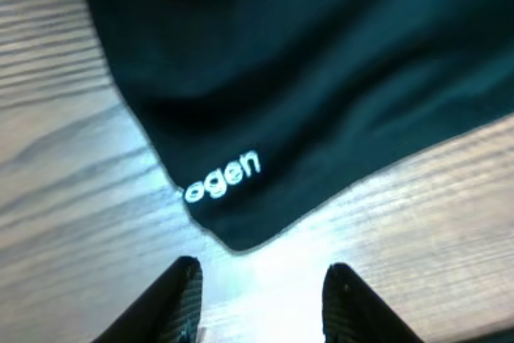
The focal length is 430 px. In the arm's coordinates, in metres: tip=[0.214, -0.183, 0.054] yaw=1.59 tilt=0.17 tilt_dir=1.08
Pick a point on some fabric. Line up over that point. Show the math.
Fabric: pixel (332, 24)
Where the gripper would land: (237, 135)
Gap right in the image ≈ 0.030 m
Gap up in the image ≈ 0.038 m
Image right, in the arm's axes = (cos(yaw), sin(yaw)) = (cos(1.59), sin(1.59)) = (-0.019, 1.000)
Image up, in the arm's axes = (-sin(yaw), cos(yaw)) = (-1.000, -0.019)
Move = gap right × image right + gap up × image up = 0.030 × (-0.019, 1.000) + 0.038 × (-1.000, -0.019) = (-0.039, 0.029) m
New position = tip + move = (0.214, -0.183) + (-0.039, 0.029) = (0.175, -0.154) m
Length of the move = √((-0.039)² + 0.029²) = 0.049 m
Lined up before the move (within 0.02 m)? 0.049 ≥ 0.02, so no
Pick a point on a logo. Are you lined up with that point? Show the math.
Logo: pixel (228, 177)
Where the gripper would land: (237, 135)
Gap right in the image ≈ -0.004 m
Gap up in the image ≈ -0.020 m
Image right, in the arm's axes = (cos(yaw), sin(yaw)) = (cos(1.59), sin(1.59)) = (-0.019, 1.000)
Image up, in the arm's axes = (-sin(yaw), cos(yaw)) = (-1.000, -0.019)
Move = gap right × image right + gap up × image up = -0.004 × (-0.019, 1.000) + (-0.020) × (-1.000, -0.019) = (0.020, -0.004) m
New position = tip + move = (0.214, -0.183) + (0.020, -0.004) = (0.234, -0.187) m
Length of the move = √(0.020² + (-0.004)²) = 0.02040 m
Lined up (within 0.02 m)? 0.02040 ≥ 0.02, so no
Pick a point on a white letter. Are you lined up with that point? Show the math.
White letter: pixel (195, 191)
Where the gripper would land: (237, 135)
Gap right in the image ≈ -0.016 m
Gap up in the image ≈ -0.026 m
Image right, in the arm's axes = (cos(yaw), sin(yaw)) = (cos(1.59), sin(1.59)) = (-0.019, 1.000)
Image up, in the arm's axes = (-sin(yaw), cos(yaw)) = (-1.000, -0.019)
Move = gap right × image right + gap up × image up = -0.016 × (-0.019, 1.000) + (-0.026) × (-1.000, -0.019) = (0.026, -0.016) m
New position = tip + move = (0.214, -0.183) + (0.026, -0.016) = (0.240, -0.199) m
Length of the move = √(0.026² + (-0.016)²) = 0.031 m
Lined up (within 0.02 m)? 0.031 ≥ 0.02, so no
